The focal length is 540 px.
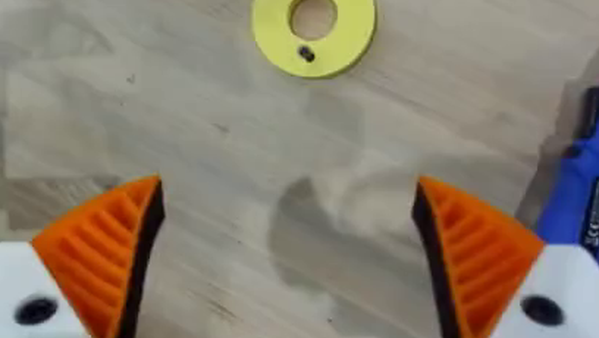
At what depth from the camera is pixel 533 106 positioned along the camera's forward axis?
38.3 centimetres

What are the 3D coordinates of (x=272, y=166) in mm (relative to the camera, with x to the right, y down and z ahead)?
(-21, -2, 411)

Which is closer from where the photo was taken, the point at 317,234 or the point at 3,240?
the point at 317,234

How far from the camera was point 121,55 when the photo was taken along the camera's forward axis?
0.424 meters

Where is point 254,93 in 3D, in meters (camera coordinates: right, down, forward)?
(-0.035, -0.058, 0.410)

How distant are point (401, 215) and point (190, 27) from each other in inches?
8.56

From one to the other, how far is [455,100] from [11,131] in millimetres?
359

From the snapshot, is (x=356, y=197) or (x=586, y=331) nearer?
(x=586, y=331)

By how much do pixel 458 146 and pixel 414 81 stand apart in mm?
56

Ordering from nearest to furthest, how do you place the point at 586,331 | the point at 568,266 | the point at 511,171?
the point at 586,331
the point at 568,266
the point at 511,171

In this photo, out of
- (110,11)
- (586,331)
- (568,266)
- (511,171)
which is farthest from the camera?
(110,11)

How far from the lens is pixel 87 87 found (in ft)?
1.408

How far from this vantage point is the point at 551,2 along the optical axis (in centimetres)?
37.9

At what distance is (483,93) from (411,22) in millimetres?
72

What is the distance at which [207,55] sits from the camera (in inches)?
16.31

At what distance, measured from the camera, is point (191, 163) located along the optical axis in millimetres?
419

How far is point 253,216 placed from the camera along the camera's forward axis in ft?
1.359

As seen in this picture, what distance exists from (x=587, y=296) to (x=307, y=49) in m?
0.265

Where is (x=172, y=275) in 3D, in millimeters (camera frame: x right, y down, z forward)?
(-101, 85, 425)

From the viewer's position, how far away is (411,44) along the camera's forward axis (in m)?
0.393

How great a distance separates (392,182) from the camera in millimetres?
399

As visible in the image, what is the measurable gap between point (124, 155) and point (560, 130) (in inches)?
12.84

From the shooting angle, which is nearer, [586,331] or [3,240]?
[586,331]
